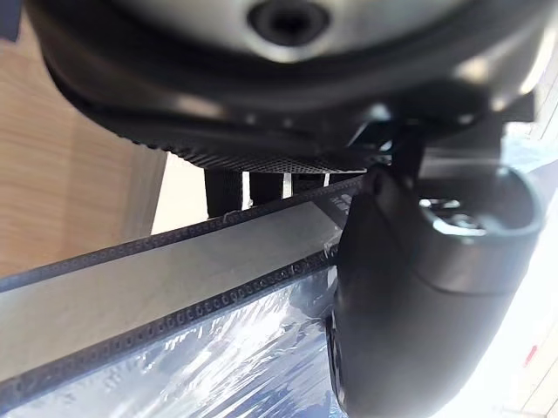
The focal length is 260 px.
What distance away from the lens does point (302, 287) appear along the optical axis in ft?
0.26

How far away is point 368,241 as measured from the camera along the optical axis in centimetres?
5.8

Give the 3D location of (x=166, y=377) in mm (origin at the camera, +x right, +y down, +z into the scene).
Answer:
(-34, 42, 70)

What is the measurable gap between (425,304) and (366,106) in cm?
3.8

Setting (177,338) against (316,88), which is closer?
(316,88)

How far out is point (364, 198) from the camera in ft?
0.20

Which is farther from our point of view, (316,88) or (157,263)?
(157,263)

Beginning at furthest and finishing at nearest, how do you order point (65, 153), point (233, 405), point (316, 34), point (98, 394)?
point (65, 153) > point (233, 405) > point (98, 394) > point (316, 34)

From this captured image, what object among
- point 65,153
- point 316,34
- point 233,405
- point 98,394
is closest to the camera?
point 316,34

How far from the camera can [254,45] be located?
42 millimetres

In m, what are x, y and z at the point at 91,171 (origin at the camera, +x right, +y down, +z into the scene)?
(-0.383, -0.096, 0.502)

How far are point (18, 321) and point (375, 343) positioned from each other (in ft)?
0.30

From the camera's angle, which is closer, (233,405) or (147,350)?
(147,350)

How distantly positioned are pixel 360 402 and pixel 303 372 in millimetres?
36

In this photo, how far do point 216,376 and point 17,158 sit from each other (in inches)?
24.92

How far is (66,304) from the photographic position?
0.230 feet

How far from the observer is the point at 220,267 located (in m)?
0.08

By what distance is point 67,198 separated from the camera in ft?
1.67

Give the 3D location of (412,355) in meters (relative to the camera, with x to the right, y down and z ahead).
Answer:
(0.026, 0.029, 0.056)

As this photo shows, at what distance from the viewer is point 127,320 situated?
2.66 inches

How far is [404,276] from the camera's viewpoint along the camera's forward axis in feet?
0.16

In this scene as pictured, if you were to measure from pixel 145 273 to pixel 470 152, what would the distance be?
86 mm
